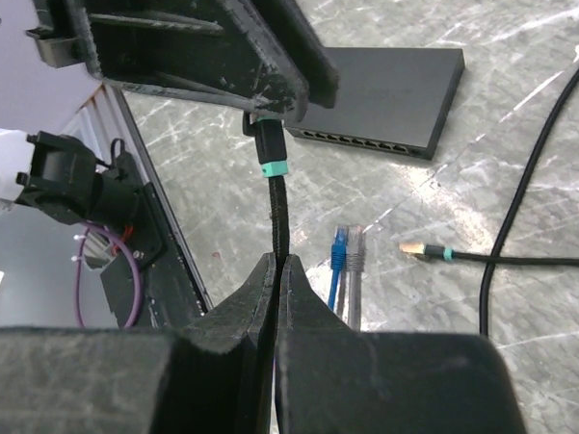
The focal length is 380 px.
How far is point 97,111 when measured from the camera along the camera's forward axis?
66.1cm

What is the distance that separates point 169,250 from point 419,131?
320mm

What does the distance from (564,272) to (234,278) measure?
0.968ft

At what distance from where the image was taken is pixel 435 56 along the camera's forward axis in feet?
1.123

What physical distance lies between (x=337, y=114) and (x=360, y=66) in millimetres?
56

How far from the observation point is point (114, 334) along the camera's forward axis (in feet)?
0.113

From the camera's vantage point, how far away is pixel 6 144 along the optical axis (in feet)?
1.246

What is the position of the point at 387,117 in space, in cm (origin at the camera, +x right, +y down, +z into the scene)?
(9.0, -9.1, 34.7)

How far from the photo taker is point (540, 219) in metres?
0.284

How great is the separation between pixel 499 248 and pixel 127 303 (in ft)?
1.364

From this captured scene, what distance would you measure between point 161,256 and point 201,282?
76 mm

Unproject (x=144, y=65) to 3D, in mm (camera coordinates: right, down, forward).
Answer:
(-55, -57, 143)

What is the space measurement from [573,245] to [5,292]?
30.53 inches

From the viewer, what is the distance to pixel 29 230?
2.142 feet

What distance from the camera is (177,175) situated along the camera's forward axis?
0.510m

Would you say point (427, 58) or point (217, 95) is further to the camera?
point (427, 58)

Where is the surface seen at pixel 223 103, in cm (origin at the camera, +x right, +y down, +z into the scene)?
(-2.3, -4.0, 13.2)

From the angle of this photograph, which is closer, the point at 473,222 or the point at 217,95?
the point at 217,95

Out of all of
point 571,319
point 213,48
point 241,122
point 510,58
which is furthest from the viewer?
point 241,122

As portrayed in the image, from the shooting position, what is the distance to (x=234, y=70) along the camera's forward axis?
0.123 meters

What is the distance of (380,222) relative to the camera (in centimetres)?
34.7

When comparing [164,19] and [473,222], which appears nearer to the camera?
[164,19]

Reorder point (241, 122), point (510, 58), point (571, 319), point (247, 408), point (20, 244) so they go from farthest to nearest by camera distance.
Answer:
point (20, 244) > point (241, 122) > point (510, 58) > point (571, 319) > point (247, 408)
